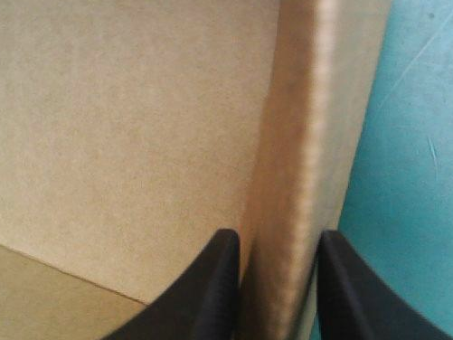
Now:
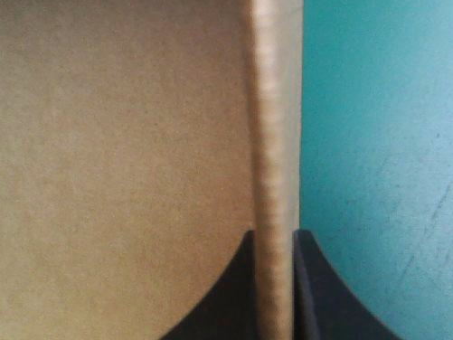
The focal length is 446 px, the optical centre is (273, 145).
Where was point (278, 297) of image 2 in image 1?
moved
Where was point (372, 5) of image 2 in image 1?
out of view
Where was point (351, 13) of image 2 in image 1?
out of view
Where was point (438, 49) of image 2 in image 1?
out of view
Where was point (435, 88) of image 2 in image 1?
out of view
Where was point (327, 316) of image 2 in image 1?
on the gripper
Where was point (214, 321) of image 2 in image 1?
on the gripper
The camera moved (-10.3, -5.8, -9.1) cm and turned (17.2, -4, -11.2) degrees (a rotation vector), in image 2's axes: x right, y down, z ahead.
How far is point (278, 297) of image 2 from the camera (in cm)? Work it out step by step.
Match in image 1: it moved, so can't triangulate
Depth ≈ 8.8 cm
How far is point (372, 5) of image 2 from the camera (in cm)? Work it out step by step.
Match in image 1: out of view, so can't triangulate
Depth ≈ 38.0 cm
